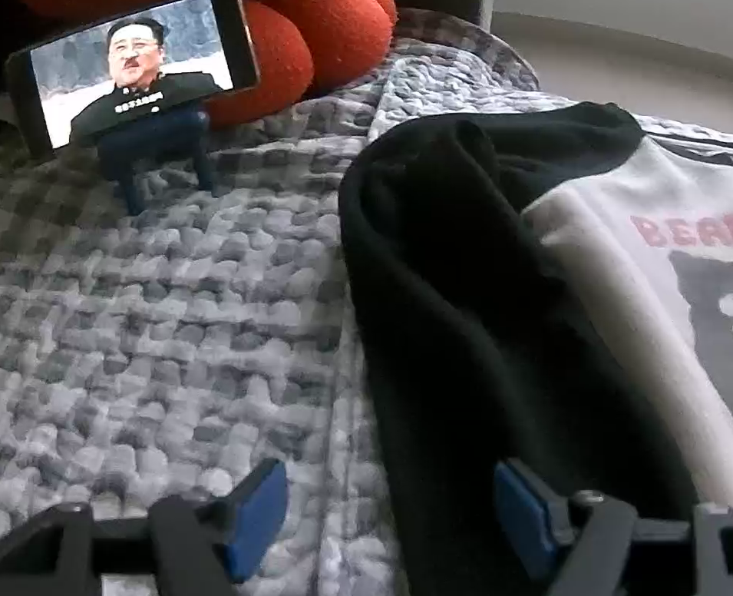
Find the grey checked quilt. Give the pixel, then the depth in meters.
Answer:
[88,332], 0.282 meters

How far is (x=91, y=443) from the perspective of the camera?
0.230m

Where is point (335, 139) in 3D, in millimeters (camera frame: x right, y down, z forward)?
(-22, -110, 387)

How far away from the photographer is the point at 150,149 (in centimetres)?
34.4

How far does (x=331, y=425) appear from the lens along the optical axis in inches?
9.05

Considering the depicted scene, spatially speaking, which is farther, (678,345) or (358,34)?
(358,34)

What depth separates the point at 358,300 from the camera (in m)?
0.260

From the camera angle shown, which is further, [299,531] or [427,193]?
[427,193]

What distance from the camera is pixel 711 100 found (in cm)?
159.1

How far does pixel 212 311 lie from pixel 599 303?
18.7 centimetres

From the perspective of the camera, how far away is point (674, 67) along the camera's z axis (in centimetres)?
179.3

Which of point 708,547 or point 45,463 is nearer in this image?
point 708,547

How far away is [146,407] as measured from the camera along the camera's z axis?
244mm

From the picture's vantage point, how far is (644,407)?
189 mm

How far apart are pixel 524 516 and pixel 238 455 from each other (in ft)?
0.478

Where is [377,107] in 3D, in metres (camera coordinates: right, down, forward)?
(0.008, -0.152, 0.441)

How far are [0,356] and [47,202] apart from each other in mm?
136

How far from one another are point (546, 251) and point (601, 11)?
2.081m

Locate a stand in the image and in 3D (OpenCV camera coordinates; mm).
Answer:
(153, 140), at (-137, -102, 341)
